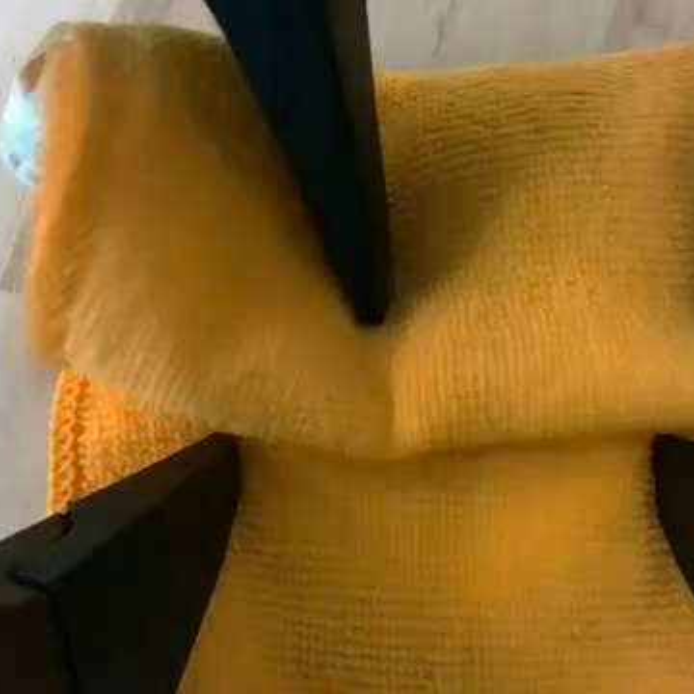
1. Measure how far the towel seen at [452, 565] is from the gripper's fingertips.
1.8 cm
